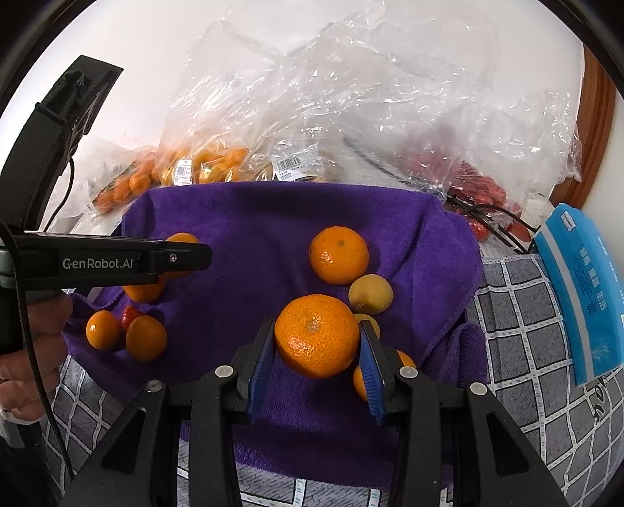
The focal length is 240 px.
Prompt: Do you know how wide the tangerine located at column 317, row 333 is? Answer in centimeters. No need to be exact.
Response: ~4 cm.

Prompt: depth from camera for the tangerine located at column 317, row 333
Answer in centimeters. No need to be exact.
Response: ~10 cm.

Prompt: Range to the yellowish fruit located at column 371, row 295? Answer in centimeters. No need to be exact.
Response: ~14 cm.

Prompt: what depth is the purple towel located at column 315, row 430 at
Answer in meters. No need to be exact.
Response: ~0.11 m.

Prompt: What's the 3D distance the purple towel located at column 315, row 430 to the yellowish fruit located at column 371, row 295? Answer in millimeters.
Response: ~87 mm.

